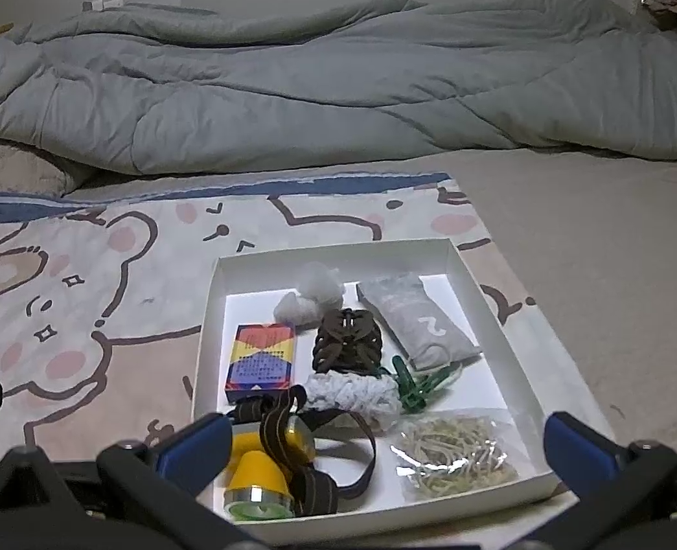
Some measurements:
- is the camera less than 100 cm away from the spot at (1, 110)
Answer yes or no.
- Yes.
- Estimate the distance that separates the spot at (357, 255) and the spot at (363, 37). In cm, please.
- Roughly 73.1 cm.
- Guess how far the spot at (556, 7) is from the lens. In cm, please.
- Roughly 103.2 cm.
